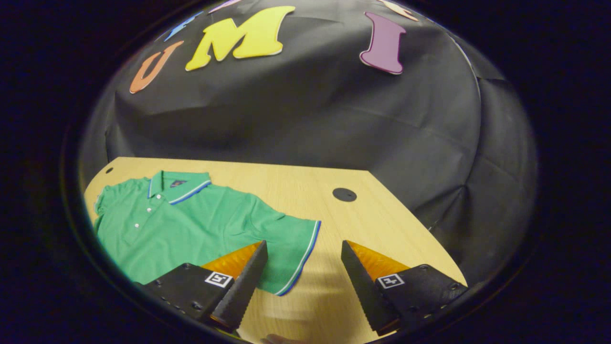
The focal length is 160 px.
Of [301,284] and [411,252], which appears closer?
[301,284]

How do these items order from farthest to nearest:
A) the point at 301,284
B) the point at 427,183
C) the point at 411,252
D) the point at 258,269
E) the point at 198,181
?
the point at 427,183, the point at 198,181, the point at 411,252, the point at 301,284, the point at 258,269

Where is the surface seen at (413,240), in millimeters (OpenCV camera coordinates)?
(190, 130, 199)

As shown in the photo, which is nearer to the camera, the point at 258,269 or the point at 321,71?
the point at 258,269

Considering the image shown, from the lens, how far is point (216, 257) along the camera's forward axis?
135 mm

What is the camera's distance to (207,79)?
27.1 cm

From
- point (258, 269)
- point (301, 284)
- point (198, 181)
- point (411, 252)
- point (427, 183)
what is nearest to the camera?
point (258, 269)

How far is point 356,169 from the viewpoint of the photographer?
0.440 m

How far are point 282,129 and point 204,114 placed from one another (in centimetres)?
24.2

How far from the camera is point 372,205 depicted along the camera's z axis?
0.288 metres

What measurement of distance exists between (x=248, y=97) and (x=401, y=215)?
0.472 metres

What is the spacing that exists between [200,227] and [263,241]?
0.367 feet

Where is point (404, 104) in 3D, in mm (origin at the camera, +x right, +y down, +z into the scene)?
(271, -226, 316)

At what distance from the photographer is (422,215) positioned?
0.432m

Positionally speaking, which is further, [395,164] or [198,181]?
[395,164]

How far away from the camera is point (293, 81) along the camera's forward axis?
1.005 feet

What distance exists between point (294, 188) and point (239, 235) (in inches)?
6.47

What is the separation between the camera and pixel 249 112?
34.5cm

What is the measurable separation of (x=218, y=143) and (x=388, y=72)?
546 mm

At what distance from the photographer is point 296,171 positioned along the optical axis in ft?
1.264

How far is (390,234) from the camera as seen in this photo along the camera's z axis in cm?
21.5

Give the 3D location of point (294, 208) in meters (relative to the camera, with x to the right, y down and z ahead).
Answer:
(-0.021, 0.064, 0.258)

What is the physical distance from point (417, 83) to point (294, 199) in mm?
501
